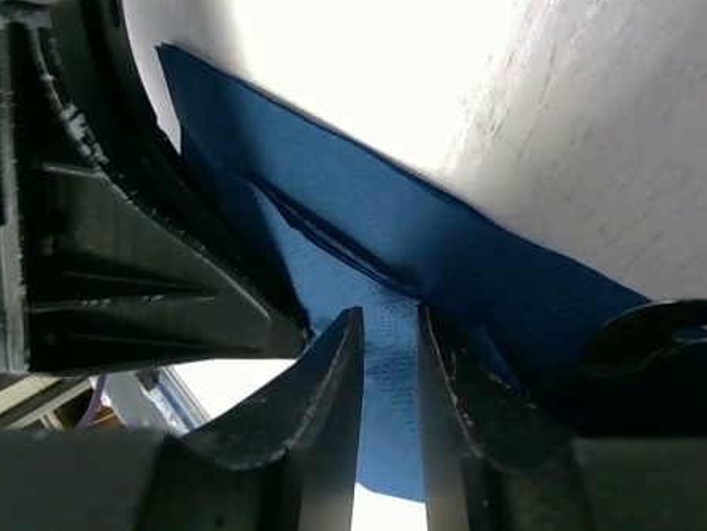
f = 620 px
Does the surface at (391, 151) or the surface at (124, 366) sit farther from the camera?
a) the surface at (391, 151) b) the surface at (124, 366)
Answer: b
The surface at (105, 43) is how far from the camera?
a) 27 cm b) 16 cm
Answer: b
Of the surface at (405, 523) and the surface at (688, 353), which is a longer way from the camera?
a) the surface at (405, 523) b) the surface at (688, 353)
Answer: a
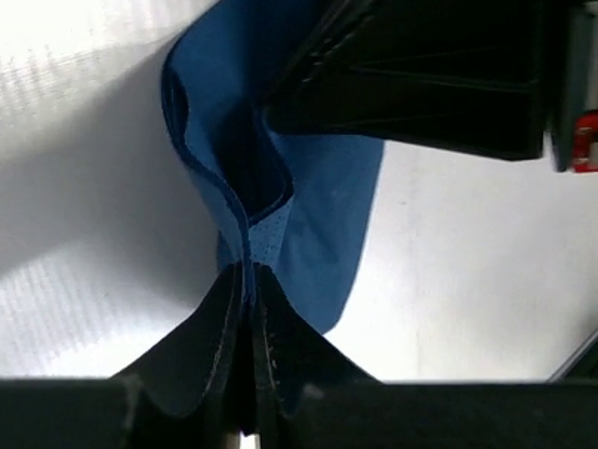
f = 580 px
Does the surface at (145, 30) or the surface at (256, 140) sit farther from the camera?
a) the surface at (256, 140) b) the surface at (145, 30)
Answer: a
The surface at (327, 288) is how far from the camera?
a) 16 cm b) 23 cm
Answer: b
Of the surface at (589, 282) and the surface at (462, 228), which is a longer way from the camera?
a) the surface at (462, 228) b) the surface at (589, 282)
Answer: b
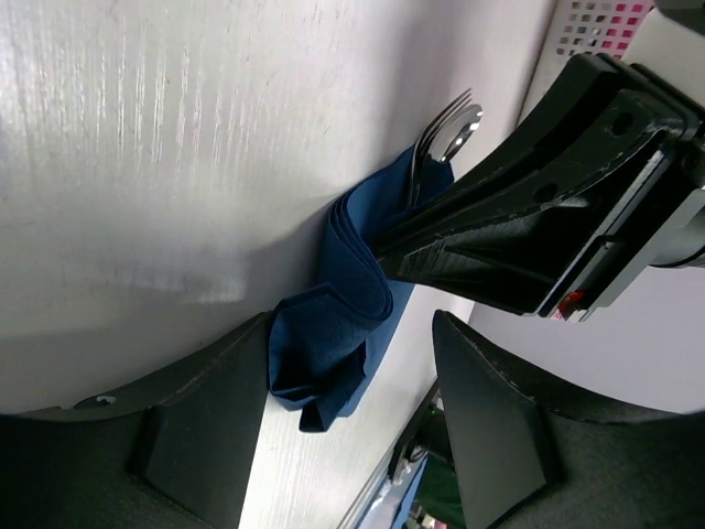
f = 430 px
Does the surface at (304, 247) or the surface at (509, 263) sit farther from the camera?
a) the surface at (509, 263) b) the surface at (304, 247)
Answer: a
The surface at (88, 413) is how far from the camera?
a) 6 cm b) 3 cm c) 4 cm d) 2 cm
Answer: a
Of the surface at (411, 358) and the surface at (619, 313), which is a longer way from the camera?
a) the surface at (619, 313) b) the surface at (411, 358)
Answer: a
